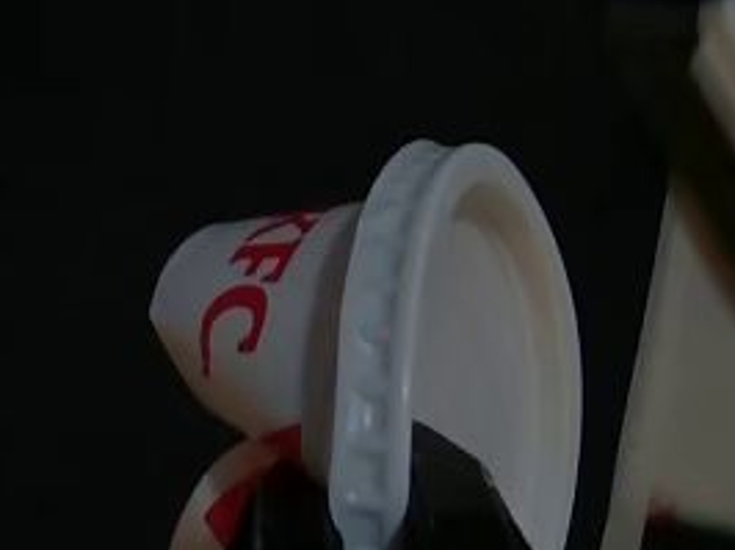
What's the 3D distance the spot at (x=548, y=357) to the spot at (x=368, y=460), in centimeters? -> 7 centimeters.
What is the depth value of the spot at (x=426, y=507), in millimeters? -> 84 millimeters.
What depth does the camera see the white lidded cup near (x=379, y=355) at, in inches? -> 3 inches.
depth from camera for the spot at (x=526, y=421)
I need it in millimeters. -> 153 millimeters.
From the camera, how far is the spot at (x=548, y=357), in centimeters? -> 15 centimeters.
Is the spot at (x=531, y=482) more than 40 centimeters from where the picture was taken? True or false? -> False.
